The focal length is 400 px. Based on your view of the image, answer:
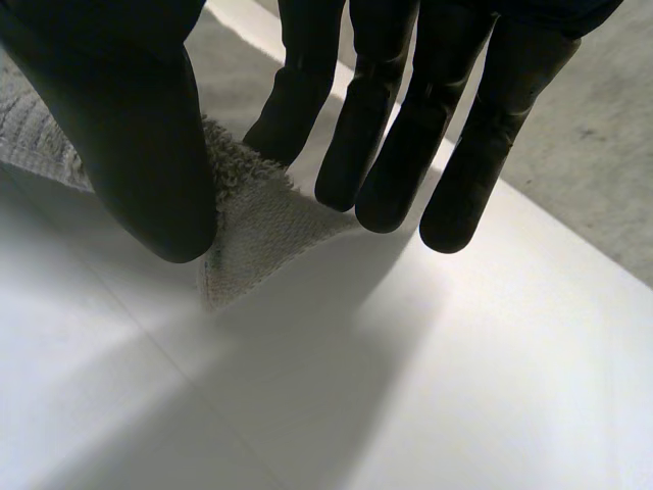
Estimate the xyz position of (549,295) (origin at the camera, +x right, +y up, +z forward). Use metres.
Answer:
(0.220, -0.052, 0.387)

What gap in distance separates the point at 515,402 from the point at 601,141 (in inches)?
15.11

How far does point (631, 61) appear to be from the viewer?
463 mm

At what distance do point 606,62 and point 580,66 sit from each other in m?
0.03

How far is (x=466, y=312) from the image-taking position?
33.3cm

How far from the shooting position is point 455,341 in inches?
12.15

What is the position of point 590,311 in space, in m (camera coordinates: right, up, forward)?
(0.267, -0.070, 0.397)

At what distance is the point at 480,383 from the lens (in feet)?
0.95

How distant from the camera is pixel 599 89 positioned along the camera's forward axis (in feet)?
1.59

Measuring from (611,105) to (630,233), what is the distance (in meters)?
0.16

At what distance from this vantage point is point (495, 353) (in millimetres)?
313

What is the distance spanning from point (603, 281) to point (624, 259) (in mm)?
97

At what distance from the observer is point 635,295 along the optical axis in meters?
0.47

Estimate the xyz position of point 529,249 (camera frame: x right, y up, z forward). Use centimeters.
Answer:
(22.5, -0.9, 43.7)

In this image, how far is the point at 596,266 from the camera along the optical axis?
48.4 centimetres

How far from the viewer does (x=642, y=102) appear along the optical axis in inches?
18.42
